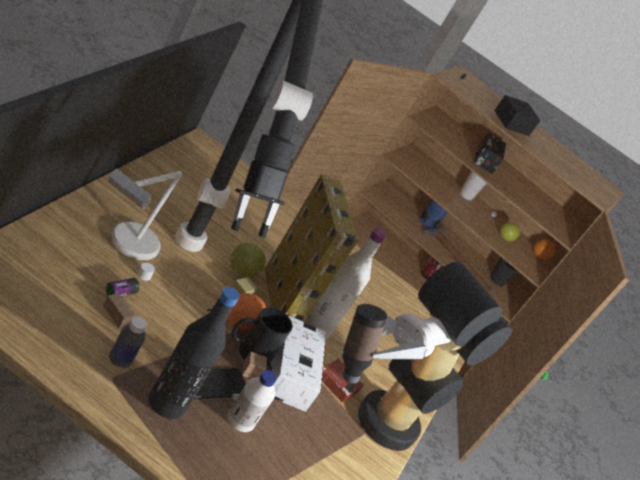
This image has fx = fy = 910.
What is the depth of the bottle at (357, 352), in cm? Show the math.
Actual size ≈ 14.2 cm
Opposite edges: (348, 381), (374, 305)
Apparent size = √((374 − 348)² + (381 − 305)²) = 80 px
Distance = focal length × actual size / apparent size = 910 × 14.2 / 80 = 161.5 cm
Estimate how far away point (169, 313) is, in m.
1.893
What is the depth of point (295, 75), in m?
1.593
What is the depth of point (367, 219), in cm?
342.1
